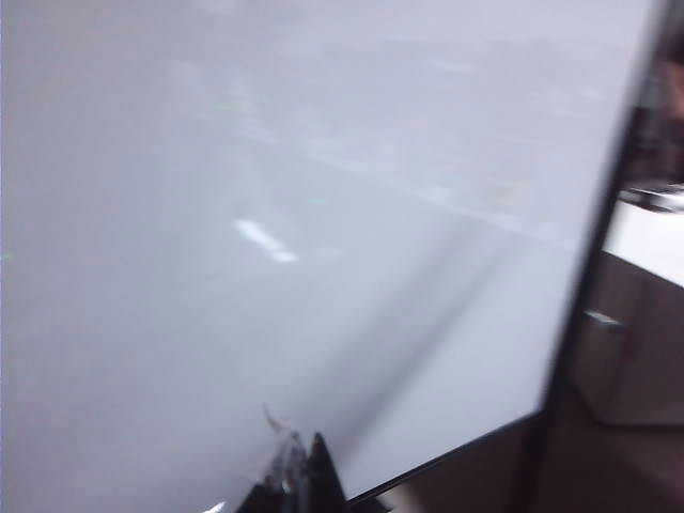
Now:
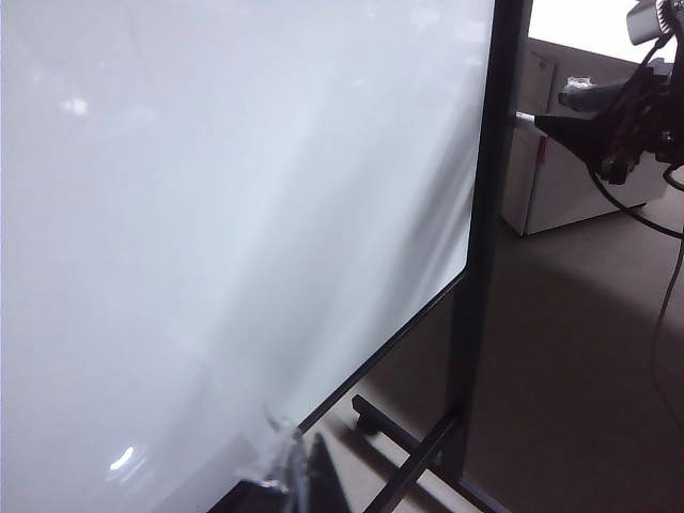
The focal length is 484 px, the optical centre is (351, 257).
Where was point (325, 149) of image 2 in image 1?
[463, 304]
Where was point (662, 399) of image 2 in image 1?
out of view
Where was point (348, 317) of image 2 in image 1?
[449, 412]
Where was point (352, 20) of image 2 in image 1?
[492, 247]
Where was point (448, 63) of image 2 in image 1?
[542, 274]
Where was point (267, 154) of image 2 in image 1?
[436, 300]
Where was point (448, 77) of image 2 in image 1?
[540, 281]
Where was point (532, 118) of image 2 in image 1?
[595, 317]
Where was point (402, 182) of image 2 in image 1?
[501, 334]
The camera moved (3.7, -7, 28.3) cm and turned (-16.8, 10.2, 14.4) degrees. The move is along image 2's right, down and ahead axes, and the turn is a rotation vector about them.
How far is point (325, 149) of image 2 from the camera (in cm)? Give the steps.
Same point in image 1: (463, 304)
Lens distortion: small
Corrected for the turn = (463, 304) rotated by (16.8, -10.2, -14.4) degrees = (367, 144)
Shift in x = 367 - 325 = 42 px
Pixels from centre = 367 - 351 = 16 px
Depth = (focal length * move right - pixels from centre * move ahead) / shift = (484 * 3.7 - 16 * 28.3) / 42 = (1790.8 - 452.8) / 42 = 1338 / 42 = 31.9 cm
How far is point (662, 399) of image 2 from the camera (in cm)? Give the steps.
Same point in image 1: out of view, so can't triangulate
Depth by eye ≈ 117.1 cm
